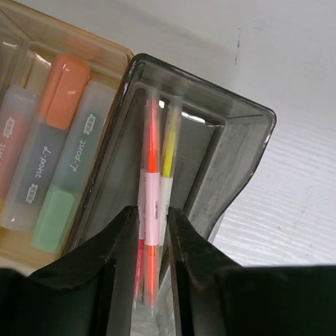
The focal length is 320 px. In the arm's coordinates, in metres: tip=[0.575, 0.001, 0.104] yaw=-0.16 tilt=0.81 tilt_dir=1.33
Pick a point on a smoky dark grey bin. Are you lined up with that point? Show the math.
Smoky dark grey bin: at (245, 145)
Spot straight below the gripper: (148, 196)
Offset right in the image: about 0.056 m
Offset up in the image: about 0.032 m
Image right, in the arm's axes = (cos(yaw), sin(yaw)) = (cos(-0.16), sin(-0.16)) = (0.987, -0.159)
Image up, in the arm's axes = (-sin(yaw), cos(yaw)) = (0.159, 0.987)
Move = offset right * image right + offset up * image up = 0.056 * (0.987, -0.159) + 0.032 * (0.159, 0.987) = (0.060, 0.023) m
New position = tip + move = (0.575, 0.001) + (0.060, 0.023) = (0.635, 0.024) m
Length of the move = sqrt(0.060^2 + 0.023^2) = 0.064 m
Lined up (within 0.02 m)? 0.064 >= 0.02, so no
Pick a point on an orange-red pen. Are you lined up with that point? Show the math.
Orange-red pen: at (150, 141)
Spot straight below the gripper: (148, 196)
Offset right in the image: about 0.001 m
Offset up in the image: about 0.036 m
Image right, in the arm's axes = (cos(yaw), sin(yaw)) = (cos(-0.16), sin(-0.16)) = (0.987, -0.159)
Image up, in the arm's axes = (-sin(yaw), cos(yaw)) = (0.159, 0.987)
Move = offset right * image right + offset up * image up = 0.001 * (0.987, -0.159) + 0.036 * (0.159, 0.987) = (0.007, 0.035) m
New position = tip + move = (0.575, 0.001) + (0.007, 0.035) = (0.582, 0.036) m
Length of the move = sqrt(0.007^2 + 0.035^2) = 0.036 m
Lined up (within 0.02 m)? 0.036 >= 0.02, so no
